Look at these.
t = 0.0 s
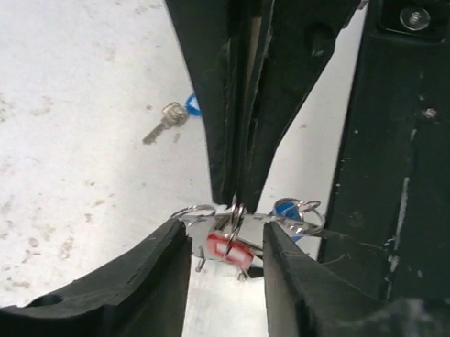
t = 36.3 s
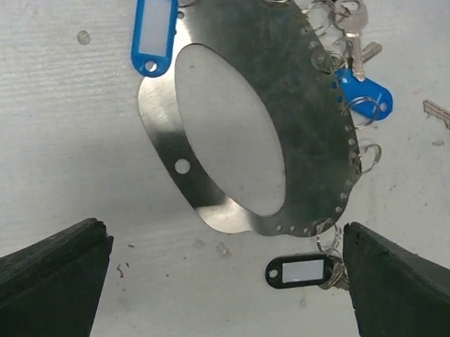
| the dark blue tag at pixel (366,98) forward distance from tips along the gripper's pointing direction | 0.125 m. |
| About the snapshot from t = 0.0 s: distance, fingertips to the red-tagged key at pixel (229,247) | 0.020 m. |
